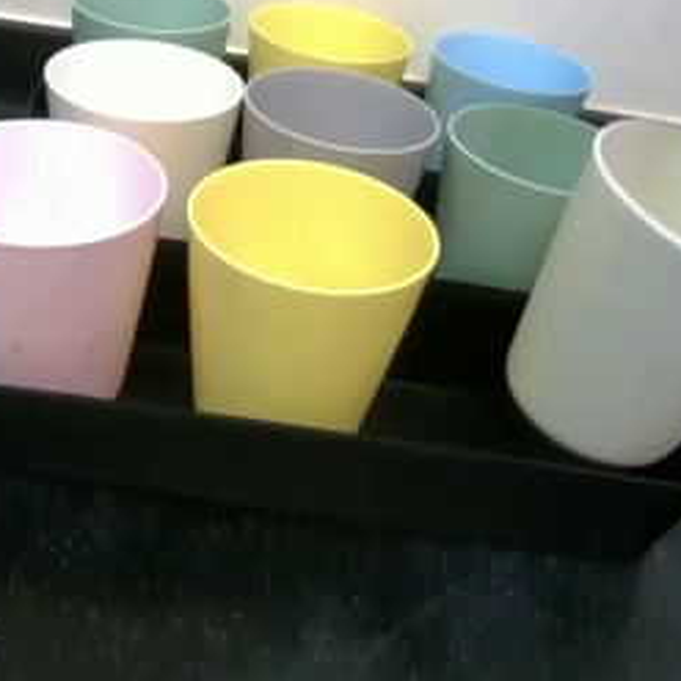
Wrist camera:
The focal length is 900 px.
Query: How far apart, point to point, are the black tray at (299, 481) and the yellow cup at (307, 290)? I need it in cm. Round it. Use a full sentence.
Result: The Euclidean distance from the black tray to the yellow cup measures 7 cm.
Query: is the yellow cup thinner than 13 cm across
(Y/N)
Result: Y.
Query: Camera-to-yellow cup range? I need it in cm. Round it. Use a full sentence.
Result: The depth of the yellow cup is 24 cm.
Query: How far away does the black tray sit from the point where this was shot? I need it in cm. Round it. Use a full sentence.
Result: From the viewpoint of this photo, the black tray is 27 cm away.
